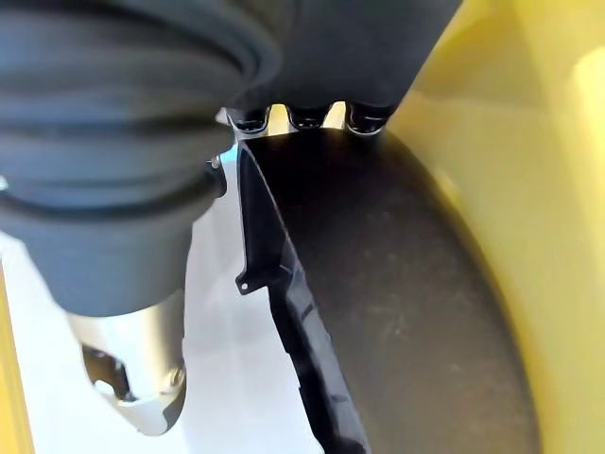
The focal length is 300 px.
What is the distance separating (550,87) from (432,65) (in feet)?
0.168

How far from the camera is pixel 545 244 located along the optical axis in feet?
0.374

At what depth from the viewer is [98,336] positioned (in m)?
0.069

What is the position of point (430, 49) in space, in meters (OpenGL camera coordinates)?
(0.034, 0.045, -0.071)

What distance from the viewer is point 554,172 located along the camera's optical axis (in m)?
0.110

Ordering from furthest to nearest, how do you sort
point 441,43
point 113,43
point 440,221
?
point 441,43 > point 440,221 > point 113,43

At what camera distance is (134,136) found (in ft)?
0.144

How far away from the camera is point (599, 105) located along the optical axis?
3.80 inches

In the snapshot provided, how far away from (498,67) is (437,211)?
7.5 cm

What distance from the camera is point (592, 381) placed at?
0.105 meters

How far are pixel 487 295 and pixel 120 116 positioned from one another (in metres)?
0.095

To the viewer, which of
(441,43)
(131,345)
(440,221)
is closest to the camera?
(131,345)

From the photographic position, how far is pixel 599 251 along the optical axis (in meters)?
0.101

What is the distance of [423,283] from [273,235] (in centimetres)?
10.3

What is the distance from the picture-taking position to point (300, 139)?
0.102 meters

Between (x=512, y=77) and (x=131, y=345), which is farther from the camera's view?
(x=512, y=77)

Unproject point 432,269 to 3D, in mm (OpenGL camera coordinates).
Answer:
(40, -8, -82)

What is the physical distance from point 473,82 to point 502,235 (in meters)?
0.067

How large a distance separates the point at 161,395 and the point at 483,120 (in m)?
0.157

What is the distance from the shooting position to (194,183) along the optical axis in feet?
0.186

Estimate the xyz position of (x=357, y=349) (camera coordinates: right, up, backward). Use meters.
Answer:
(0.016, -0.024, -0.067)

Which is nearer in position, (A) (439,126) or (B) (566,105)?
(B) (566,105)

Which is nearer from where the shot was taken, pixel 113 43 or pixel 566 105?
pixel 113 43
